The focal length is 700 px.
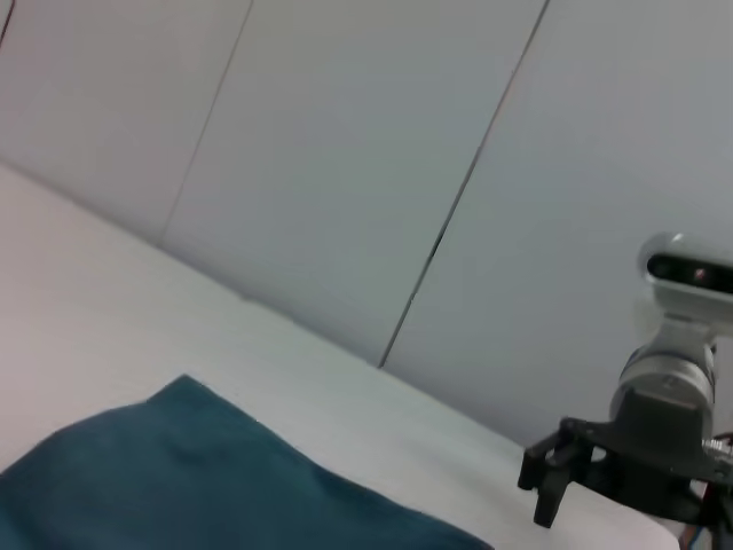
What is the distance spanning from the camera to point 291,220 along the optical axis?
0.939 m

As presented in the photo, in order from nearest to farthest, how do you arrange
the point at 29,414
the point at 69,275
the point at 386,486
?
the point at 29,414
the point at 386,486
the point at 69,275

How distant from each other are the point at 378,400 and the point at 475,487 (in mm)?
161

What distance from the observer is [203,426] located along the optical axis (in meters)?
0.402

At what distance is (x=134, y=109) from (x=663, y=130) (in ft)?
2.318

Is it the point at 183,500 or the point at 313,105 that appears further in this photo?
the point at 313,105

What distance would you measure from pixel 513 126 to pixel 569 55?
3.89 inches

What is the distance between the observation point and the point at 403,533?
384 millimetres

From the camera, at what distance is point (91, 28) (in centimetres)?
103.5

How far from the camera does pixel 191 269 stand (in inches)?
38.22

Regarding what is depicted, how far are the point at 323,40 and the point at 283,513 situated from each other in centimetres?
69.4

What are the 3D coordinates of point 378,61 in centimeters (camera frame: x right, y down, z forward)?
(2.4, -27.8, 89.0)

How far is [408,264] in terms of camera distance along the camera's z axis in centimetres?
88.6

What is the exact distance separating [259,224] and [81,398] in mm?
500

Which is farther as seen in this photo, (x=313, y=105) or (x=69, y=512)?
(x=313, y=105)

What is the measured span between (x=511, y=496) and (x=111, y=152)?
74.3 centimetres

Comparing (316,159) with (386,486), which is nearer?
(386,486)

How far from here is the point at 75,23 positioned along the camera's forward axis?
104.4 centimetres

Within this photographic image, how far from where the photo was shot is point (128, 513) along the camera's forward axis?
33.5cm

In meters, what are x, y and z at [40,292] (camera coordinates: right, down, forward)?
(-0.290, 0.012, 0.642)

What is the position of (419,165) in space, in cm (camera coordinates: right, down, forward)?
(7.6, -14.4, 87.6)

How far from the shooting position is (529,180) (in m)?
0.831

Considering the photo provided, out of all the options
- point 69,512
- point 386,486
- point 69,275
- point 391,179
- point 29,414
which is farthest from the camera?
point 391,179
